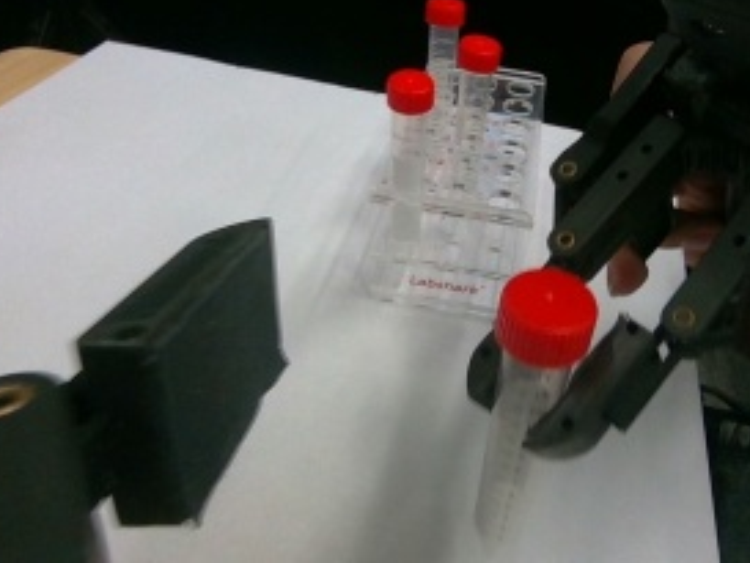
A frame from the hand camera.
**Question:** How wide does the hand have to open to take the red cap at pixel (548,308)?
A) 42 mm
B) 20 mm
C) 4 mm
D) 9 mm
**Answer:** B)

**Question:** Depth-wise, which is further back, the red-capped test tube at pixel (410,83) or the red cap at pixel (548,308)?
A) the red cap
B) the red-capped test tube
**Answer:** B)

